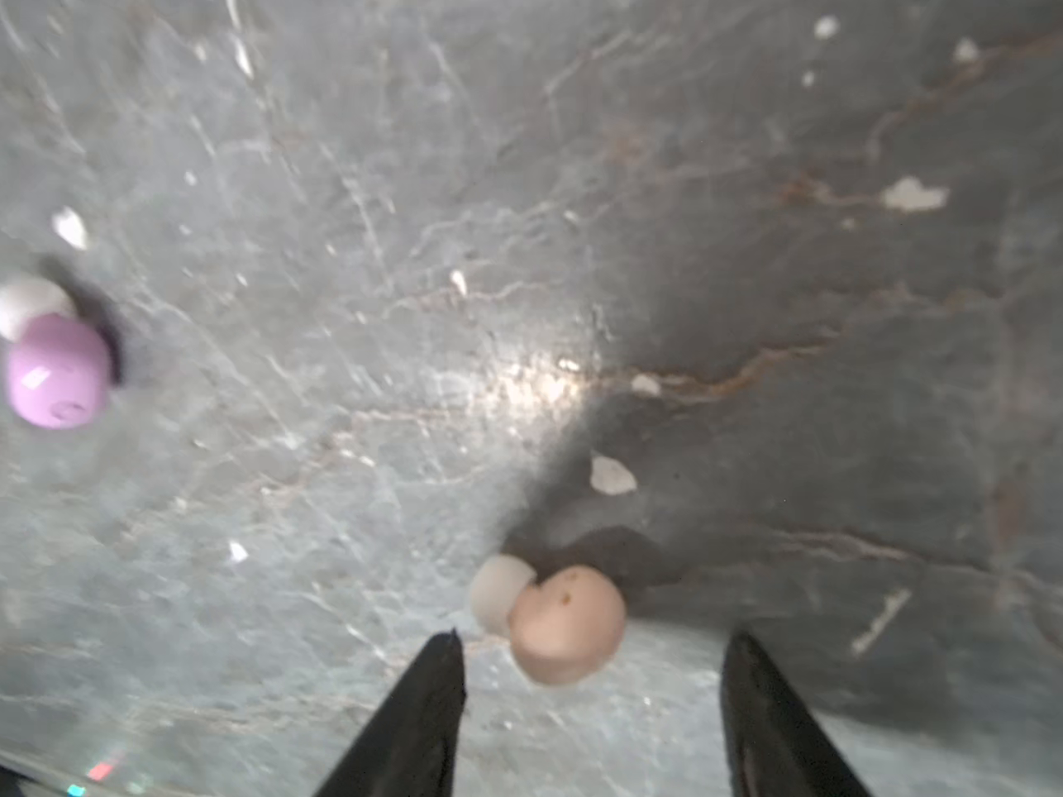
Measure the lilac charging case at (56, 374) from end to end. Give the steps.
Physical size ≈ 2.1 cm
Opposite edges: (42, 427), (72, 319)
Size in pixels = sqrt((72 - 42)^2 + (427 - 319)^2) = 112 px
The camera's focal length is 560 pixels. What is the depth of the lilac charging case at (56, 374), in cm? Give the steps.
Distance from the camera = focal length * physical size / size in pixels = 560 * 2.1 / 112 = 10.5 cm
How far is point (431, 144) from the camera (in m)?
0.078
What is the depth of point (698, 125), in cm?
6.7
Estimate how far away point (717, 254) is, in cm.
7.1
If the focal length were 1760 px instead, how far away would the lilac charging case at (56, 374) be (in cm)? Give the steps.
Distance from the camera = focal length * physical size / size in pixels = 1760 * 2.1 / 112 = 33.0 cm
